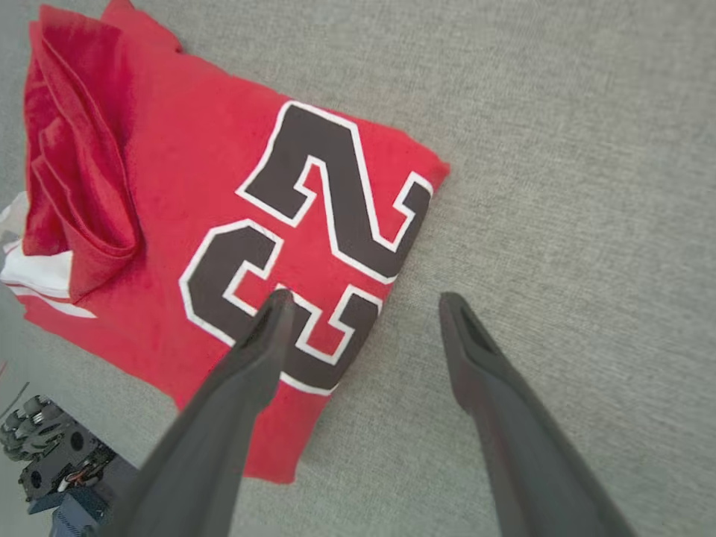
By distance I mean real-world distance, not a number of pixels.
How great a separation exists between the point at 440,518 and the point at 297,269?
0.12 metres

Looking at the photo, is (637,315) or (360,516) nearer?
(637,315)

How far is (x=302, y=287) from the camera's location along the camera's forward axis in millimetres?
135

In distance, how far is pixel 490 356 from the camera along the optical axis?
82 mm

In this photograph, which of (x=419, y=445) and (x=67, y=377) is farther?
(x=67, y=377)

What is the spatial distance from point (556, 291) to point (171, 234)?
0.15 metres

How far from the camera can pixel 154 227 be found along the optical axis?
0.16 metres

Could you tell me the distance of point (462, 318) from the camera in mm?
94

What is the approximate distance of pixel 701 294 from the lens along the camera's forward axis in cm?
12.6

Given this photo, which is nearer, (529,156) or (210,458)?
(210,458)

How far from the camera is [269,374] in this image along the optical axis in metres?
0.09

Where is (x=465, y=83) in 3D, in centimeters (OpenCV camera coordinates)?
(4.4, -7.7, 15.1)

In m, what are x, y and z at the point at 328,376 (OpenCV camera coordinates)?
(-0.011, 0.041, 0.138)

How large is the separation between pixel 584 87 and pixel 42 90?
243mm

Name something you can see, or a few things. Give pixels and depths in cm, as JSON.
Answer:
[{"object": "garment", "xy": [210, 216], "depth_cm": 14.6}]

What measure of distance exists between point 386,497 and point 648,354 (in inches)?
4.67

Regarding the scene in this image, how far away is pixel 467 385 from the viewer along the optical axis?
84 mm

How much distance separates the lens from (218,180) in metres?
0.15
